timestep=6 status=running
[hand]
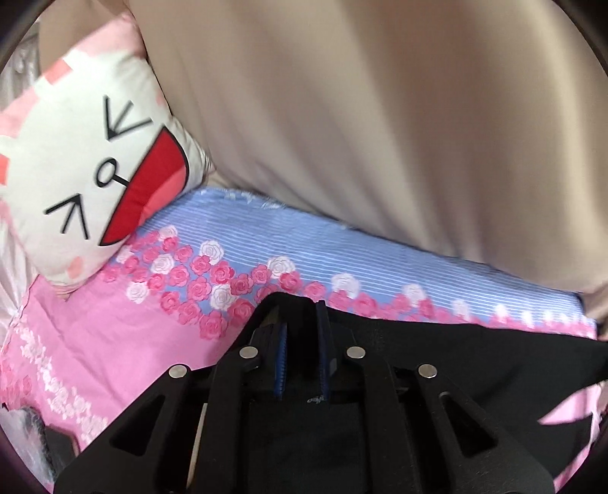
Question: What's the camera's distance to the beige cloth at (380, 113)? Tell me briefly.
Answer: Close to 0.185 m.

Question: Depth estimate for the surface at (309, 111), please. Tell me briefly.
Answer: Roughly 0.205 m from the viewpoint.

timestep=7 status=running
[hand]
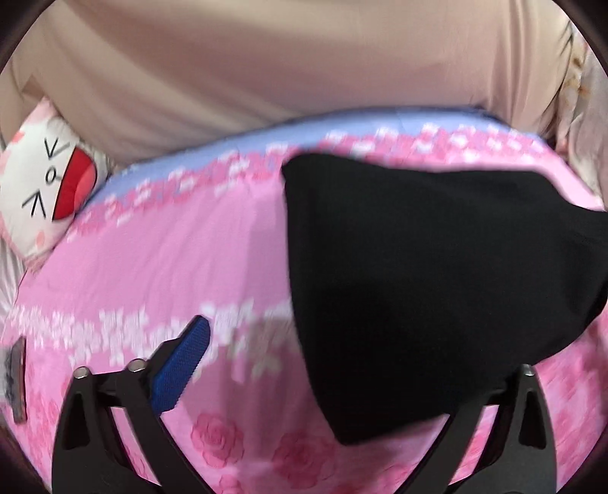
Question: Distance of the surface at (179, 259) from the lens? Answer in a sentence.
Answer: The surface at (179, 259) sits about 0.216 m away.

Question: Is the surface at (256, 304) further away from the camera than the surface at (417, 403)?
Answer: yes

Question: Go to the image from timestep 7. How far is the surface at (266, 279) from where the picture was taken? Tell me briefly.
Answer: 0.186 m from the camera.

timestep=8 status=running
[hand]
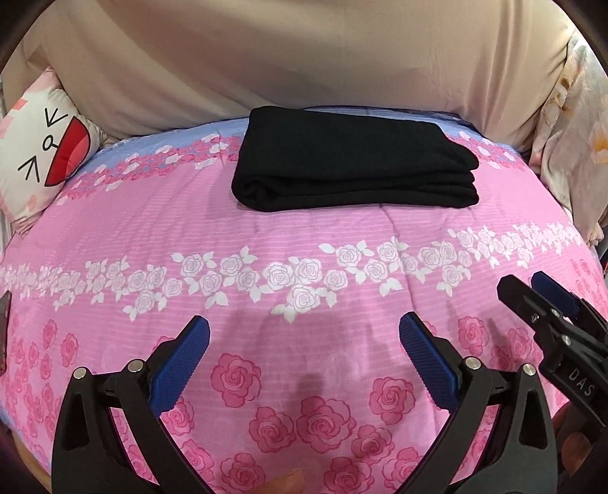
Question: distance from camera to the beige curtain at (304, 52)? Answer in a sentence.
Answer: It's about 0.294 m away.

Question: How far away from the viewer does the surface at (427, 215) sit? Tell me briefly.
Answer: Around 0.237 m.

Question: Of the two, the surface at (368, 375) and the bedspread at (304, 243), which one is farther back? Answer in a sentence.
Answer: My answer is the bedspread at (304, 243).

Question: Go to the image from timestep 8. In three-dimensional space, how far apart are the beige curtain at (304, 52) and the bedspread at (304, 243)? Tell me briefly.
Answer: roughly 0.333 m

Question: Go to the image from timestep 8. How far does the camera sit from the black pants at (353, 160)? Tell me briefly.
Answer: Maybe 0.223 m.

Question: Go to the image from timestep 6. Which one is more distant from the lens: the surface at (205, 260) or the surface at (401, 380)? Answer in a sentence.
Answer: The surface at (205, 260) is further away.

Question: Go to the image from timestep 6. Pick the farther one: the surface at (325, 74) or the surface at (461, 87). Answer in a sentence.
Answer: The surface at (325, 74) sits farther back.

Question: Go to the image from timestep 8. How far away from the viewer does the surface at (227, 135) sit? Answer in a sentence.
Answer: That's 0.390 m.

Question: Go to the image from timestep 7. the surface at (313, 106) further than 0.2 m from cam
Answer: yes

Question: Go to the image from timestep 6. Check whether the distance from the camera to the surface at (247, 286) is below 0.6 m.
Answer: yes

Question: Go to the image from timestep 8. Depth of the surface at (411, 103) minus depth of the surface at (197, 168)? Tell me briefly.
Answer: 0.093 m more distance.

